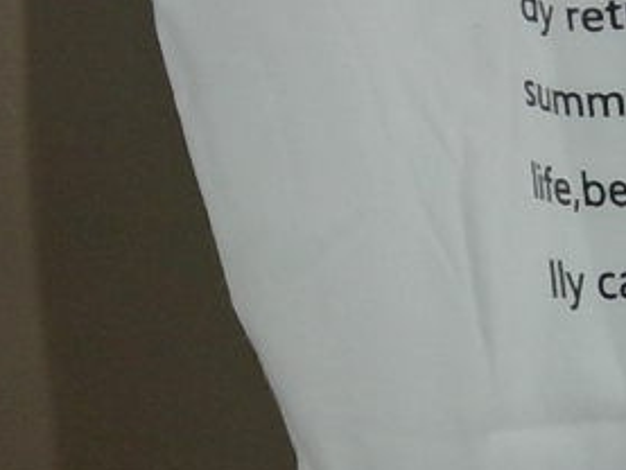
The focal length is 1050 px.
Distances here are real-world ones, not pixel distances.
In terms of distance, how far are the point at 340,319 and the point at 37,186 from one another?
3.08 inches

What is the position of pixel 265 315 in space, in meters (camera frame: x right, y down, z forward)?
(-0.010, 0.016, 0.217)

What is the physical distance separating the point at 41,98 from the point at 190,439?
3.38 inches

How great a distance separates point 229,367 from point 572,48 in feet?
0.36

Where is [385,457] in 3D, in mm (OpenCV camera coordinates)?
(14, 44, 211)

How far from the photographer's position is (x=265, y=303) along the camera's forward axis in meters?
0.22

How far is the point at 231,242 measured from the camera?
0.725 ft

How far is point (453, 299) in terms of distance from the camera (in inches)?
8.95

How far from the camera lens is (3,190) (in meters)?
0.24

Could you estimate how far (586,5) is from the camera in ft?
0.81

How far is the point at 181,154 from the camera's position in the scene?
247mm

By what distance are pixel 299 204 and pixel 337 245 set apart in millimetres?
12

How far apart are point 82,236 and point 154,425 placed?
0.151ft

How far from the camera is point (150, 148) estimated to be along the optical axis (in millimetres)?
246

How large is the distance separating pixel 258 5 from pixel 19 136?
6.3cm

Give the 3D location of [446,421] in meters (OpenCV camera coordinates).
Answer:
(0.028, 0.039, 0.220)

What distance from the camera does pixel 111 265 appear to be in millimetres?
241

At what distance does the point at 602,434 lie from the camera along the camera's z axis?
0.23 meters
